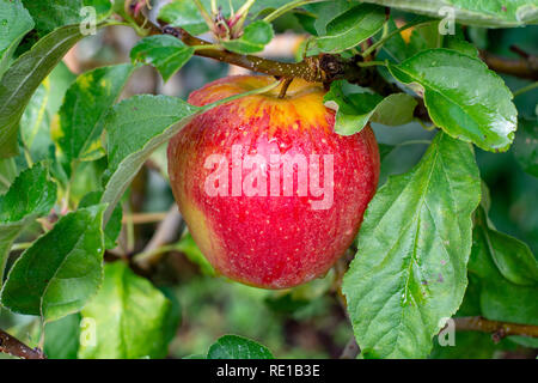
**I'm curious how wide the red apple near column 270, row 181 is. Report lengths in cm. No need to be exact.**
8

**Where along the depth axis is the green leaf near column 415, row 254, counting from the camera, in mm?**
335

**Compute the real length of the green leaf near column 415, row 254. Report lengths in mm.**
83

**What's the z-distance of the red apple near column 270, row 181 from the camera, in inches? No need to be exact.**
13

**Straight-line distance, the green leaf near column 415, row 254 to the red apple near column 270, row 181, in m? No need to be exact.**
0.06

